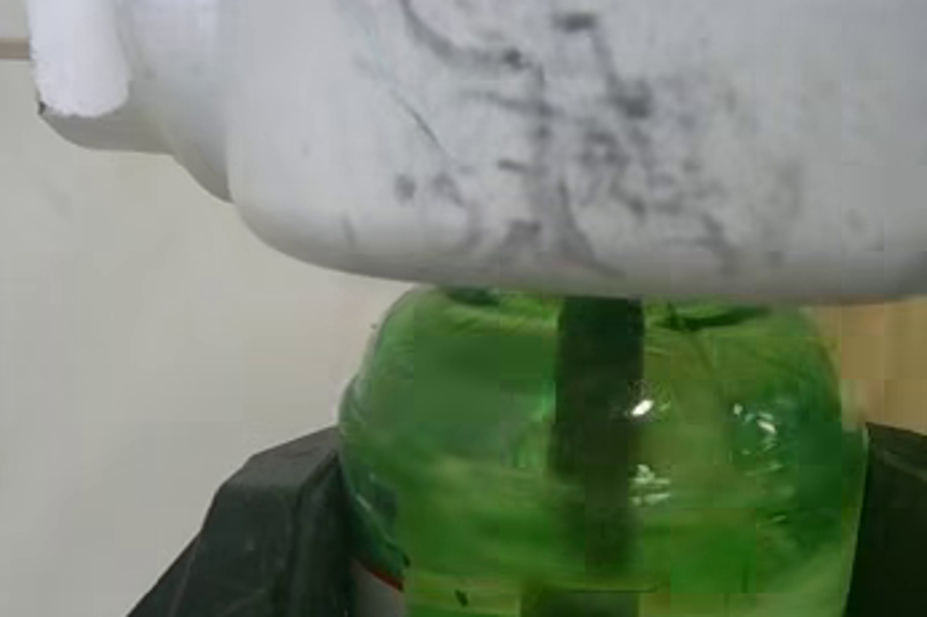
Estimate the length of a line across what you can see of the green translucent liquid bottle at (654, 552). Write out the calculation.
True size ≈ 3.6 cm
Edges: (356, 534), (850, 564)
Apparent size = sqrt((850 - 356)^2 + (564 - 534)^2) = 495 px
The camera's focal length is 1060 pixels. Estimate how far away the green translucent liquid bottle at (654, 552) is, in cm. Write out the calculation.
Distance = focal length * true size / apparent size = 1060 * 3.6 / 495 = 7.7 cm
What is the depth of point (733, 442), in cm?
7.3
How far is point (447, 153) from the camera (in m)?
0.056
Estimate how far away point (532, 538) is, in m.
0.072
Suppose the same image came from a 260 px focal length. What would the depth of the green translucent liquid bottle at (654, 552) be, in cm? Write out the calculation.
Distance = focal length * true size / apparent size = 260 * 3.6 / 495 = 1.9 cm
